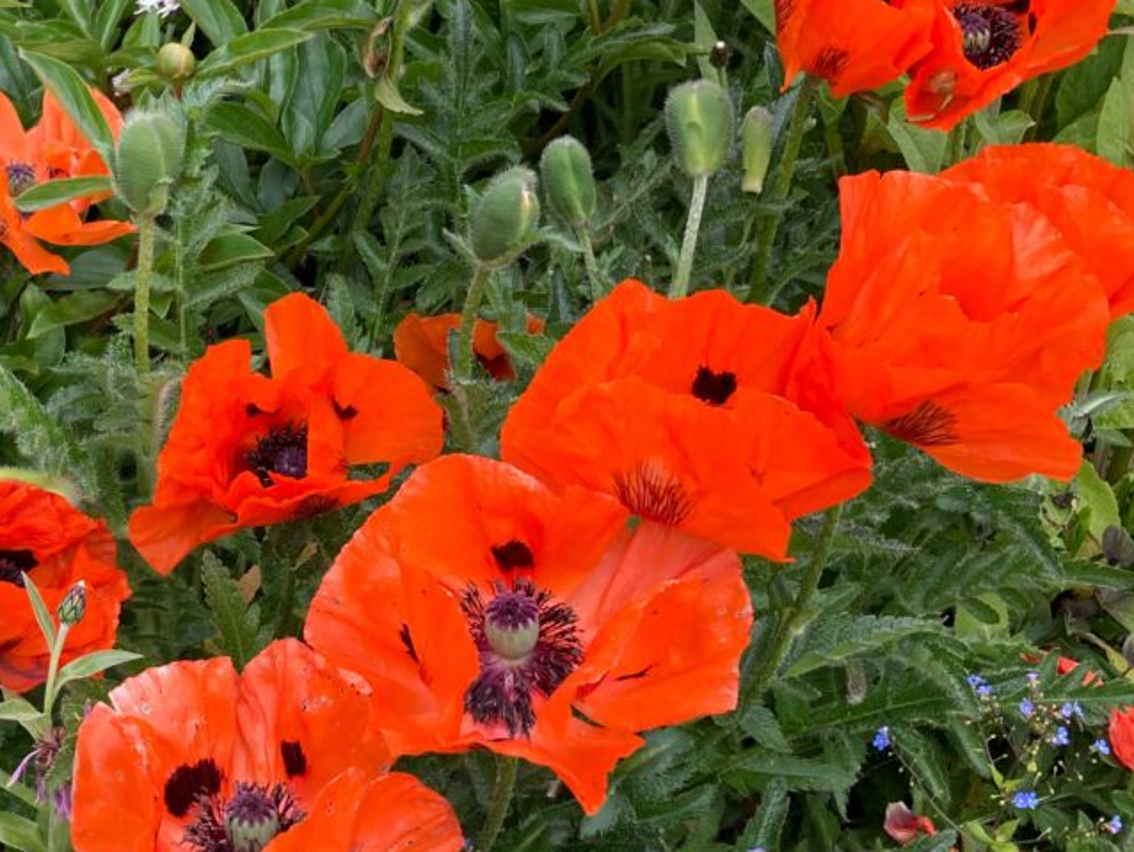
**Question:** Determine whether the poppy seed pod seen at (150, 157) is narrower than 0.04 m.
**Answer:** Yep

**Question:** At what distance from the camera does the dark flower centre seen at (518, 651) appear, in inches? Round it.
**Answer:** 30

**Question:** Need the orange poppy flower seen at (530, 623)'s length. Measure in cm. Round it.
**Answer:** 12

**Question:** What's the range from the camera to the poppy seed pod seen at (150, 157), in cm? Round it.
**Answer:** 81

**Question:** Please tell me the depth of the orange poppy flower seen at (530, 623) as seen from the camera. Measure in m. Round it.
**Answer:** 0.76

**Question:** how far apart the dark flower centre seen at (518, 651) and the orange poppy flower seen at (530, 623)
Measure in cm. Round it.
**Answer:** 1

